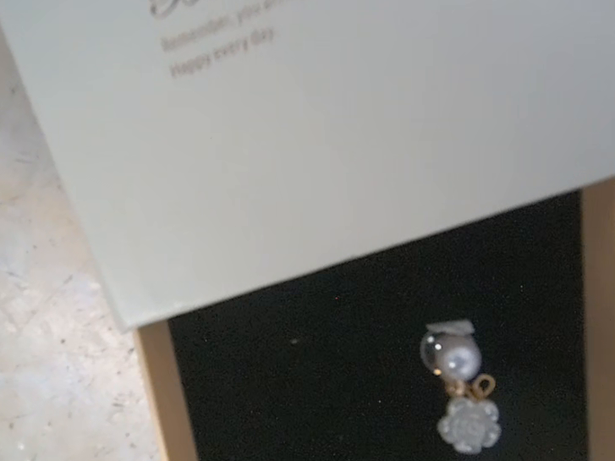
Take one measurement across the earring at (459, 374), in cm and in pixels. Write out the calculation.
True size ≈ 2.9 cm
Edges: (447, 322), (477, 453)
Size in the image = √((477 − 447)² + (453 − 322)²) = 134 px
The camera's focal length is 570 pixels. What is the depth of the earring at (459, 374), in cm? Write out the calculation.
Depth = focal length × true size / size in the image = 570 × 2.9 / 134 = 12.3 cm
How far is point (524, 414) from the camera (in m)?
0.126
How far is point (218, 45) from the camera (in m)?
0.094
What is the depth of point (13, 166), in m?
0.142
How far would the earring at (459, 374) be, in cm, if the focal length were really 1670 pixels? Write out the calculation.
Depth = focal length × true size / size in the image = 1670 × 2.9 / 134 = 36.1 cm
